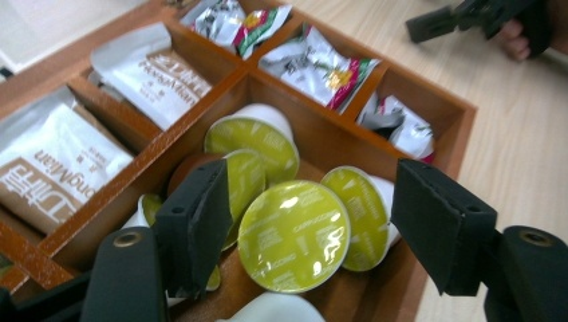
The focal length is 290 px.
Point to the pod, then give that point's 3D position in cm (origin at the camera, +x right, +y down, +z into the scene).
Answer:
(292, 236), at (0.4, 3.5, 13.3)

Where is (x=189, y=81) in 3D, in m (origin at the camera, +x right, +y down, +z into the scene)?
(-0.055, -0.046, 0.169)

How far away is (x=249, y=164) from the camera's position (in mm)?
148

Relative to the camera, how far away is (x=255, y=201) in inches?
5.83

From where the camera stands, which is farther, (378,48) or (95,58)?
(378,48)

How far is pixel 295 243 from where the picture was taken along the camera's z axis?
0.132 metres

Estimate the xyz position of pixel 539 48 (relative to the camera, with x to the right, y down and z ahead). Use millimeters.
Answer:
(254, -112, 288)

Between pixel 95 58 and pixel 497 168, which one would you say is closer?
pixel 95 58

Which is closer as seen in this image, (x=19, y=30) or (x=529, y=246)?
(x=529, y=246)

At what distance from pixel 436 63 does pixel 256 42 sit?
0.191 meters

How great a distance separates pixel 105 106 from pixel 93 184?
0.121ft

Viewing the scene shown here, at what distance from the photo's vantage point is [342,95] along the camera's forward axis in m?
0.178

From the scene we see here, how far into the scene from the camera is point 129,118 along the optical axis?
0.136m

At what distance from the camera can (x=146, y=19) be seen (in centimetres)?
17.3

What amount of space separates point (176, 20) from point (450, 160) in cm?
17.7

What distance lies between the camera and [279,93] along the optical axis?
162 millimetres

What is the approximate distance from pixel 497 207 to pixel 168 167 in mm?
222

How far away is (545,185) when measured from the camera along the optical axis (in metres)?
0.224
